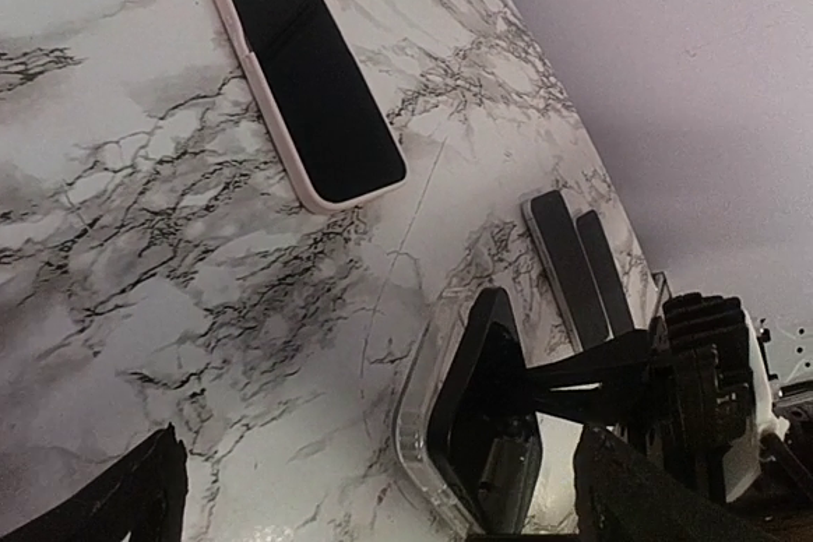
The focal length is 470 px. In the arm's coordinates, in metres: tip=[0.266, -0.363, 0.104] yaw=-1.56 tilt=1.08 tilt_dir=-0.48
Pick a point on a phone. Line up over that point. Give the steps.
Phone: at (330, 130)
Going straight down, the gripper lands at: (216, 444)
Error right in the picture ≈ 0.040 m
Error up in the picture ≈ 0.153 m
Picture right, in the arm's axes = (cos(yaw), sin(yaw)) = (cos(-1.56), sin(-1.56)) = (0.011, -1.000)
Picture up, in the arm's axes = (-sin(yaw), cos(yaw)) = (1.000, 0.011)
Move = error right × picture right + error up × picture up = 0.040 × (0.011, -1.000) + 0.153 × (1.000, 0.011) = (0.153, -0.038) m
Target = tip + move = (0.266, -0.363) + (0.153, -0.038) = (0.419, -0.401) m
Length of the move = √(0.153² + (-0.038)²) = 0.158 m
Lined up already (within 0.02 m)? 0.158 ≥ 0.02, so no
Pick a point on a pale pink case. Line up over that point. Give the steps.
Pale pink case: at (302, 185)
Going straight down, the gripper lands at: (216, 444)
Error right in the picture ≈ 0.028 m
Error up in the picture ≈ 0.118 m
Picture right, in the arm's axes = (cos(yaw), sin(yaw)) = (cos(-1.56), sin(-1.56)) = (0.011, -1.000)
Picture up, in the arm's axes = (-sin(yaw), cos(yaw)) = (1.000, 0.011)
Move = error right × picture right + error up × picture up = 0.028 × (0.011, -1.000) + 0.118 × (1.000, 0.011) = (0.118, -0.027) m
Target = tip + move = (0.266, -0.363) + (0.118, -0.027) = (0.384, -0.390) m
Length of the move = √(0.118² + (-0.027)²) = 0.121 m
Lined up already (within 0.02 m)? 0.121 ≥ 0.02, so no
